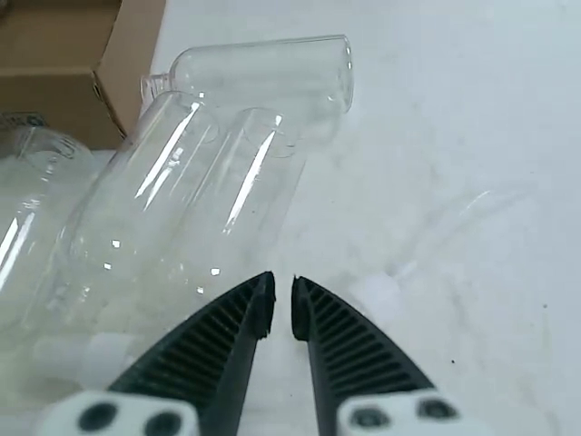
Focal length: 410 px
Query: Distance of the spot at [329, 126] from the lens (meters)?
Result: Roughly 0.232 meters.
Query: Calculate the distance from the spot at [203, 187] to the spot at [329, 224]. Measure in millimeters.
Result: Roughly 67 millimeters.
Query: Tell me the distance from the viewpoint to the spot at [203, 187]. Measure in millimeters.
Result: Roughly 209 millimeters.
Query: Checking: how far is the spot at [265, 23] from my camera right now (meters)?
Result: Roughly 0.281 meters.
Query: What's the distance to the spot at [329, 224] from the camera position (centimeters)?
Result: Roughly 19.9 centimeters.
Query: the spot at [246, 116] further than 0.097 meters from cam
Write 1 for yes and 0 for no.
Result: 1
